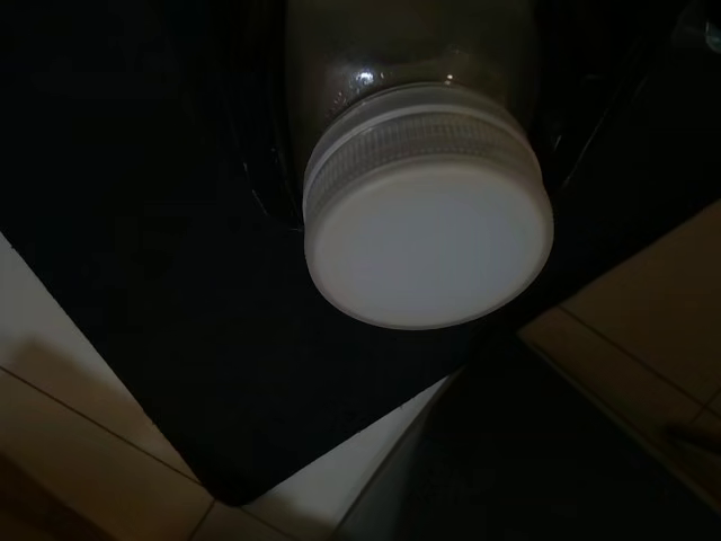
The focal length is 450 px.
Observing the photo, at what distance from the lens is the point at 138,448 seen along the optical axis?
0.74 m

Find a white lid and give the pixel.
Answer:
(432,236)

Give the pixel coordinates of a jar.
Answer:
(420, 147)

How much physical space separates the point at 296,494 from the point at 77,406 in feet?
1.28

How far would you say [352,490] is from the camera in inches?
29.36

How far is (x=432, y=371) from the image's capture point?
2.323ft

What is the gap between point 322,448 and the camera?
2.405ft

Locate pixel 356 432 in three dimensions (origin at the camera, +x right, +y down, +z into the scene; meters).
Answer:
(-0.006, 0.253, 0.728)

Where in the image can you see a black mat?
(148,337)

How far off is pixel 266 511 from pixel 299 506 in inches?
2.22

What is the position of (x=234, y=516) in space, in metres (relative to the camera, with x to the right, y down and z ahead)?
(-0.213, 0.408, 0.757)

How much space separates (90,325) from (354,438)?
0.45 metres

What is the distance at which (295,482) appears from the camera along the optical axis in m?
0.75

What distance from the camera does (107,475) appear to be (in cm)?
75.4

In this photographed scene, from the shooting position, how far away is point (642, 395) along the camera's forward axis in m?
0.75

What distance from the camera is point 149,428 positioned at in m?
0.73

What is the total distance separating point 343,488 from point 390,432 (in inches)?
5.08
